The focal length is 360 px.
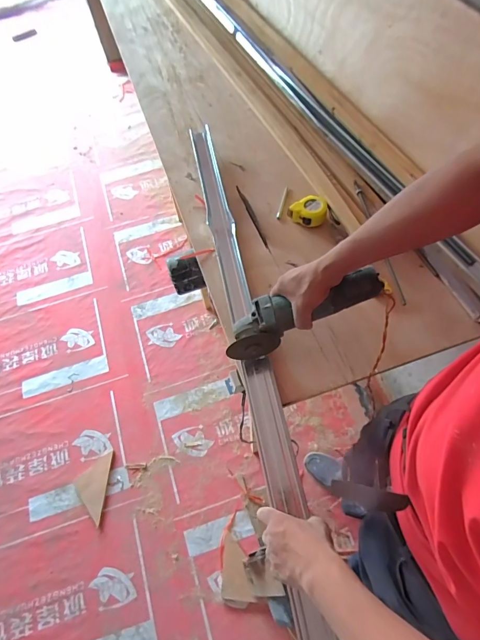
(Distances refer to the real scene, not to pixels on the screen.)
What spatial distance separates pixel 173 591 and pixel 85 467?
0.577 m

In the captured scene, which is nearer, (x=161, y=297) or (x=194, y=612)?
(x=194, y=612)

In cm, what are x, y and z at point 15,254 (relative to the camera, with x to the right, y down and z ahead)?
(-134.6, -39.2, 214.0)

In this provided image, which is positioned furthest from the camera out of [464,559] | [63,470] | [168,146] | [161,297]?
[161,297]

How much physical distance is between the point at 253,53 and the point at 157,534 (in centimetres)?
184.4

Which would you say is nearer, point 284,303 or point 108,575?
point 284,303

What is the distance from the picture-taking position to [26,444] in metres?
1.503

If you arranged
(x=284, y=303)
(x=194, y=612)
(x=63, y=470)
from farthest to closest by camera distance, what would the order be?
(x=63, y=470) > (x=194, y=612) > (x=284, y=303)

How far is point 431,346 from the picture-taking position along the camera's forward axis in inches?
27.42

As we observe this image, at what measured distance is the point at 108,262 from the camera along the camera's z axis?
2.074m

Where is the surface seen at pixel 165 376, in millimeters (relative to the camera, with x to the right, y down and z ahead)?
(-350, 263, 1667)

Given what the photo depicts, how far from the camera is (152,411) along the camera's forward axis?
157.6 cm

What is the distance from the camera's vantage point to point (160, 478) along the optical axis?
142.4 cm

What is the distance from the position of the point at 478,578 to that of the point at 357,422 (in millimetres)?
1207

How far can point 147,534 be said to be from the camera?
132.7cm

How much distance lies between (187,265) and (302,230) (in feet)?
0.975

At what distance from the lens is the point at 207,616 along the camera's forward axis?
1.200 meters

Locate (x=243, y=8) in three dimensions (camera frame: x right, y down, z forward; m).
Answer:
(0.013, -1.365, 1.629)

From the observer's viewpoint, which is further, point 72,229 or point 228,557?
point 72,229

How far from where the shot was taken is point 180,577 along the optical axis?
4.129ft

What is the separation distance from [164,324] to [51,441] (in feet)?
2.377

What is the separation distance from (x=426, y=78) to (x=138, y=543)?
165.2 cm

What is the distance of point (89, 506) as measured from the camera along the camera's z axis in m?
1.362
